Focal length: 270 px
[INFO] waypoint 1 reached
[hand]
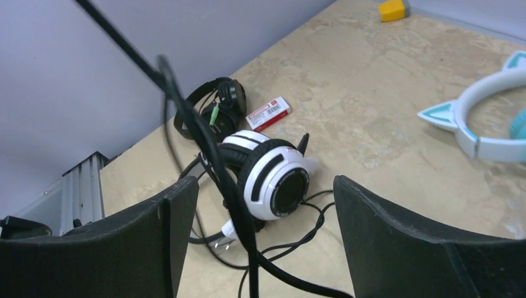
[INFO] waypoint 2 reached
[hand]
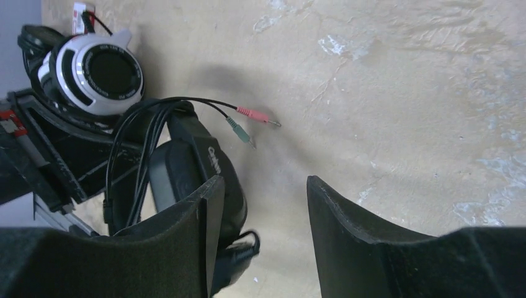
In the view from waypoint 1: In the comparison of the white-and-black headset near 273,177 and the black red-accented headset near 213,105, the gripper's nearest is the white-and-black headset.
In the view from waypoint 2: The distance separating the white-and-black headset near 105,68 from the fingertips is 10.8 inches.
